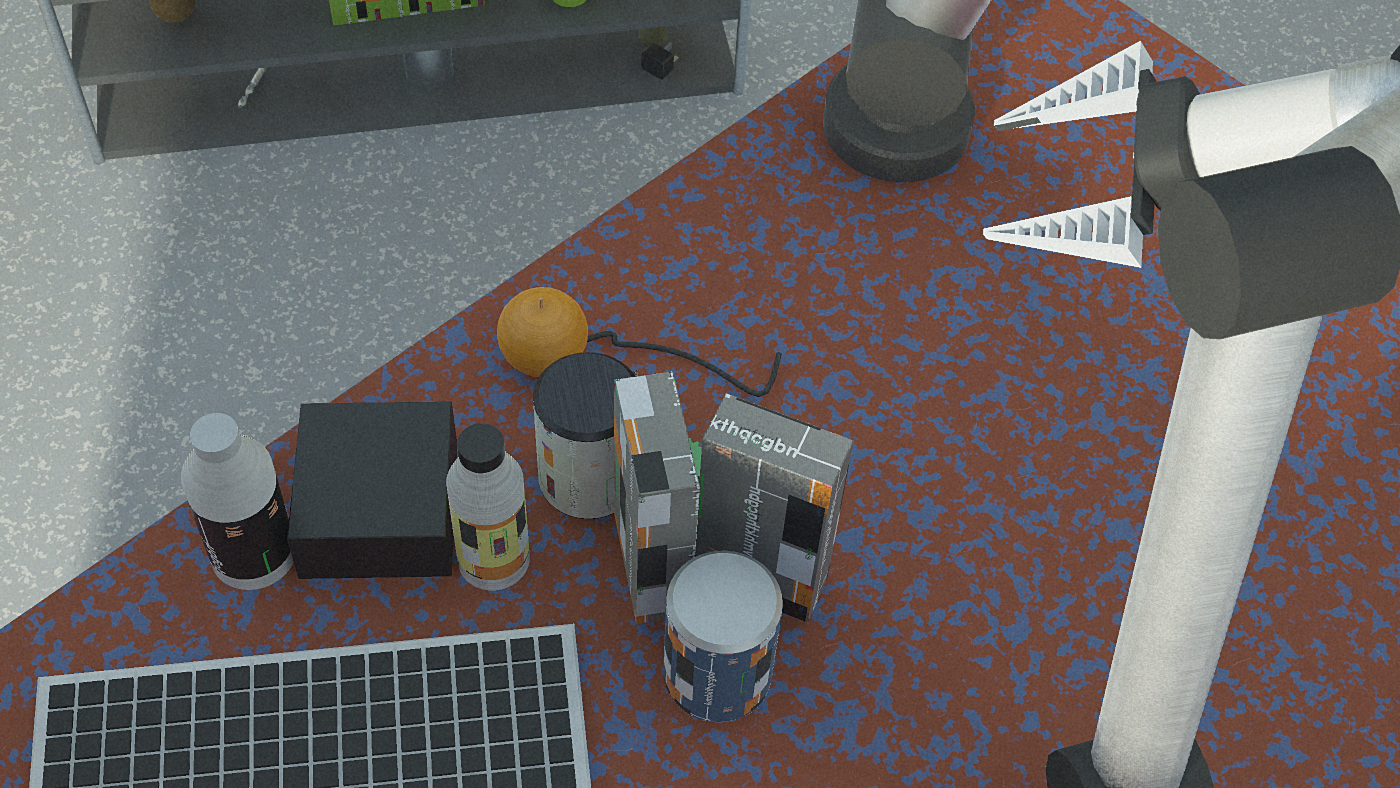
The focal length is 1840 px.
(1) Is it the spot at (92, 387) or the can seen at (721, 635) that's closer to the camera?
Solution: The can seen at (721, 635).
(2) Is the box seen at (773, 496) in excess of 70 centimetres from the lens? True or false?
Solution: True.
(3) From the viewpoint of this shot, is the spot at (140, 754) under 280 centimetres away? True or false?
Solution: True.
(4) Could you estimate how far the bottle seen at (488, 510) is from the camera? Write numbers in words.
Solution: One hundred twenty centimetres.
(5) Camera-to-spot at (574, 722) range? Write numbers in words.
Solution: One hundred twenty-two centimetres.
